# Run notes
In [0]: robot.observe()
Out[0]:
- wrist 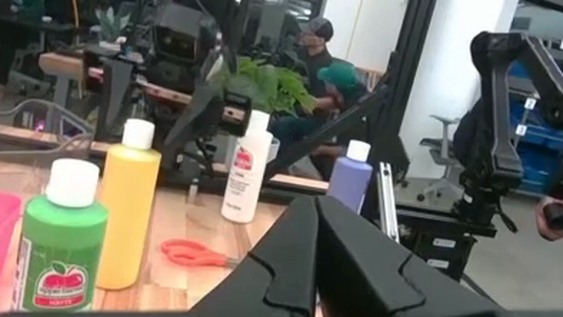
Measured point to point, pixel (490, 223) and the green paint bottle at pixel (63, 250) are eighty-four centimetres apart.
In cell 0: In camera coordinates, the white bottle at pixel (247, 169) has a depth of sixty-six centimetres.
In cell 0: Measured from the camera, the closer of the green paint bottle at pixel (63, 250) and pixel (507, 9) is the green paint bottle at pixel (63, 250).
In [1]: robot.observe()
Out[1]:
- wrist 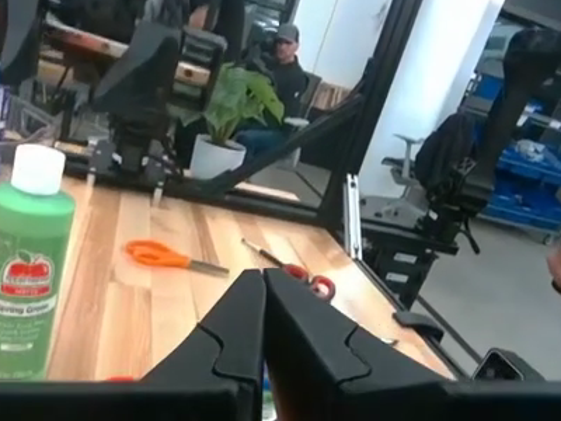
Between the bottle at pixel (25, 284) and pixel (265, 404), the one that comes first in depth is the bottle at pixel (25, 284).
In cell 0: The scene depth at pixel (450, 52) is three hundred seventy-two centimetres.
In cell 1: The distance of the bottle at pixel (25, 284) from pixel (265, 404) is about twenty centimetres.
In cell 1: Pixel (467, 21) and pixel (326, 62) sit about one hundred twelve centimetres from each other.
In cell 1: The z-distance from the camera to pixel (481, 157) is eighty-seven centimetres.
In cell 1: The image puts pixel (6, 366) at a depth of twenty-six centimetres.
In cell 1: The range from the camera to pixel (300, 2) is three hundred ninety-seven centimetres.
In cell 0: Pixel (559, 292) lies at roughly three hundred centimetres from the camera.
